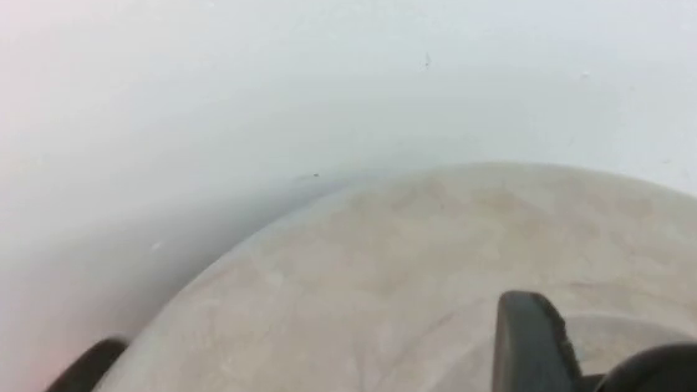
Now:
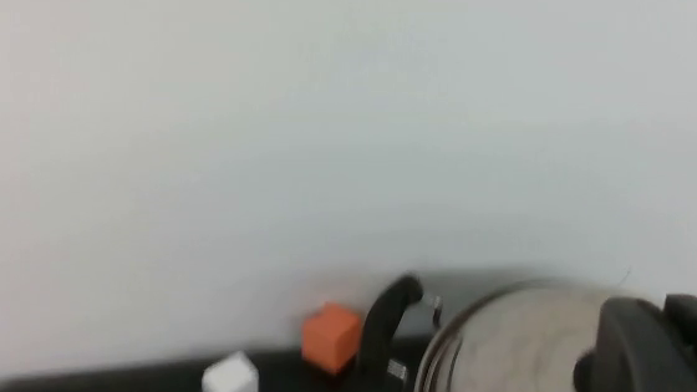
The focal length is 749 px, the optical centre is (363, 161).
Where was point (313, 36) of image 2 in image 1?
out of view
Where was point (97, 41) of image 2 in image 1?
out of view
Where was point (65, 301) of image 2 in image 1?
out of view
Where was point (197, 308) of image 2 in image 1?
out of view
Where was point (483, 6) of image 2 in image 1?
out of view
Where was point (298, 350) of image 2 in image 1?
out of view
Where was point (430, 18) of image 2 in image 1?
out of view
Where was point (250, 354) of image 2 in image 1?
out of view
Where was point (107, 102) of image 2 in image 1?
out of view
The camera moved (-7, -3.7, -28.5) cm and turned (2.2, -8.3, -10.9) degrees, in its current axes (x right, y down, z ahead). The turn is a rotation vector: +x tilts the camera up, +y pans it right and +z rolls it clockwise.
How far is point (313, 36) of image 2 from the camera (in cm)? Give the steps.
Match in image 1: out of view, so can't triangulate
Depth by eye ≈ 47.5 cm
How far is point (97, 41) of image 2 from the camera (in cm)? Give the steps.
Match in image 1: out of view, so can't triangulate
Depth by eye ≈ 46.1 cm
